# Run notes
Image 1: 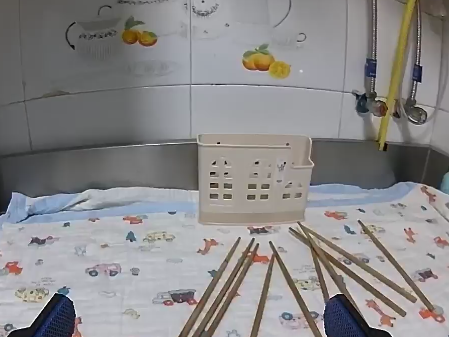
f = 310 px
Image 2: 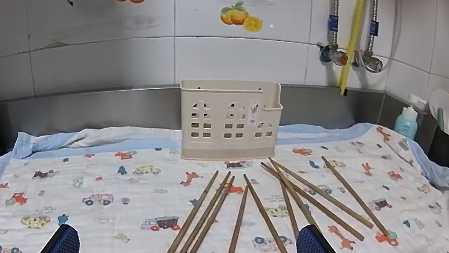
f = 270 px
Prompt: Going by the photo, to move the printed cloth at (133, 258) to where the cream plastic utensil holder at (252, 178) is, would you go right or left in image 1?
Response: Right

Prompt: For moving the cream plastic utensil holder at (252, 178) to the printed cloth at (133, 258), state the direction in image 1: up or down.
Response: Down

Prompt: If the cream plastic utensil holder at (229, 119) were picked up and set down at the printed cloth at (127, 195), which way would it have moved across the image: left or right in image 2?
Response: Left

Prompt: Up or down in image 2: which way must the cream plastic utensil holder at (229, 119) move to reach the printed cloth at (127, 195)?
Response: Down

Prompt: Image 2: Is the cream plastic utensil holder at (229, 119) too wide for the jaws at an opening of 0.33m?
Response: No

